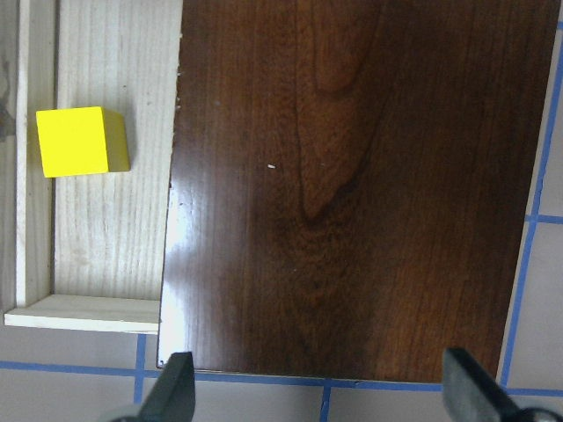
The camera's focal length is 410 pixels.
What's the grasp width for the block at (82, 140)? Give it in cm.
around 6.5 centimeters

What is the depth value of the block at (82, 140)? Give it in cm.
around 30.2 centimeters

